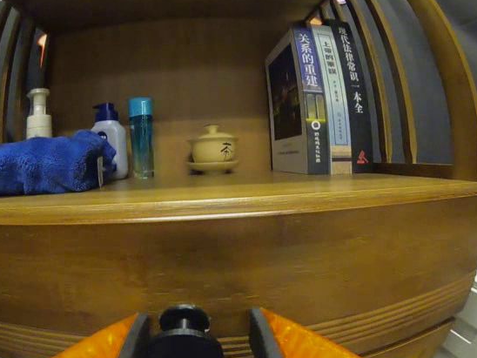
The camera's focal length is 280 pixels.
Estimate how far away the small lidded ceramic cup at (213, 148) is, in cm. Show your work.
Real span ≈ 7.5 cm
Endpoints: (191, 148), (236, 148)
Span in pixels = 236 − 191 = 45 px
Depth = focal length × real span / span in pixels = 280 × 7.5 / 45 = 46.7 cm
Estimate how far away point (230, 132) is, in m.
0.52
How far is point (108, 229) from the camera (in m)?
0.15
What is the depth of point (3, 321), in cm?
15.5
